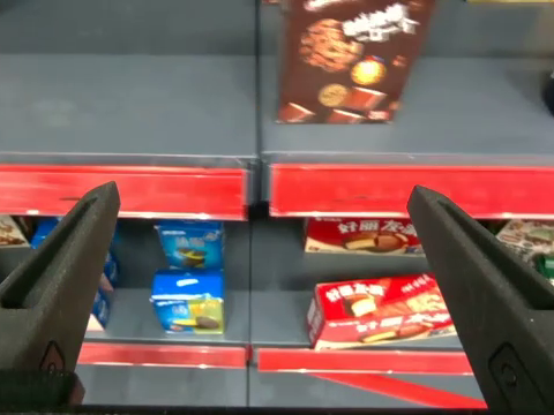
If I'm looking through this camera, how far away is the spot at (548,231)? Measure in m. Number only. 0.58
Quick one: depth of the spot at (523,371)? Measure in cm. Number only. 8
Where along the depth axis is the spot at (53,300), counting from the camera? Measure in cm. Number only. 7
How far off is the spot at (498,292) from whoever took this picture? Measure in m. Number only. 0.09
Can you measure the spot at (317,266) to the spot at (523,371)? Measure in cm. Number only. 55
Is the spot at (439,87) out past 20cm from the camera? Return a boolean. true
